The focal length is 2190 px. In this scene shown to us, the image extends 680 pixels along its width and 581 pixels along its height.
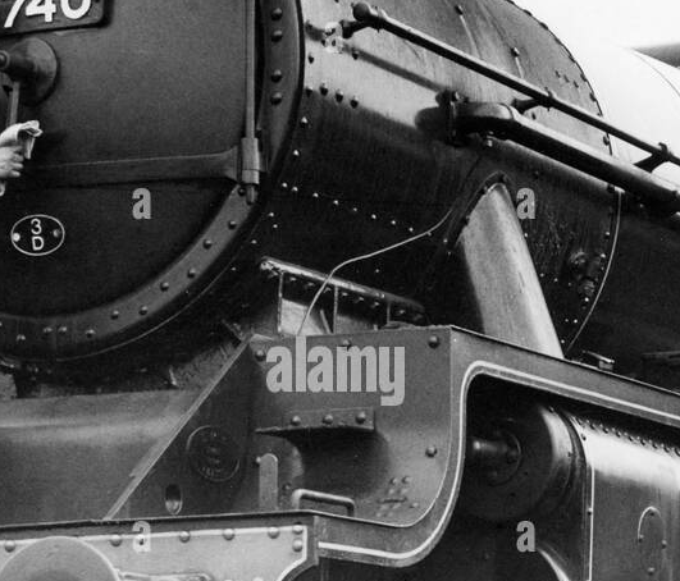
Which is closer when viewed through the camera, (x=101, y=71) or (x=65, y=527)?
(x=65, y=527)

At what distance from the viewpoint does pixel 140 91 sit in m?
5.98

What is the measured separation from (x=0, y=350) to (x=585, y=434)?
1654 millimetres

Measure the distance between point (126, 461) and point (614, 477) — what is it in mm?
1374

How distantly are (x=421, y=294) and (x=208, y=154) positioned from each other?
97 cm

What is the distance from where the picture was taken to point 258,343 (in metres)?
5.66

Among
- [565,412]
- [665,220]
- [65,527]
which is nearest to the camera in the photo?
[65,527]

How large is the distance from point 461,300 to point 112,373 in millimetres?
1080

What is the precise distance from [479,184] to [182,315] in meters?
1.14

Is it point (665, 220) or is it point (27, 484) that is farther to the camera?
point (665, 220)

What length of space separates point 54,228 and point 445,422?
54.3 inches

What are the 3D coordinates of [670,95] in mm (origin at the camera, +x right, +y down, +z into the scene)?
(1193, -703, 7967)

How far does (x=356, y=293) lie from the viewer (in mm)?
6219

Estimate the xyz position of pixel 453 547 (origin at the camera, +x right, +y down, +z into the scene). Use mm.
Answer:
(317, 713, 6049)

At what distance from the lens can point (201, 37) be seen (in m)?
5.93

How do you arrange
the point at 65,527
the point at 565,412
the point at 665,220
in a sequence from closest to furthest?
1. the point at 65,527
2. the point at 565,412
3. the point at 665,220

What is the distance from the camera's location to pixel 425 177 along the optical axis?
637cm

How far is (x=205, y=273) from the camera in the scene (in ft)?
19.1

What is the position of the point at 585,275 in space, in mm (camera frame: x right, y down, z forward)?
(796, -47, 7101)

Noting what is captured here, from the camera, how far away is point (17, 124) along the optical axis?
6056mm

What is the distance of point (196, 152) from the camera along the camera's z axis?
587 cm

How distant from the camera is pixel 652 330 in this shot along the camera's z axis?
758 centimetres

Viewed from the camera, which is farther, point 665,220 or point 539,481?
point 665,220
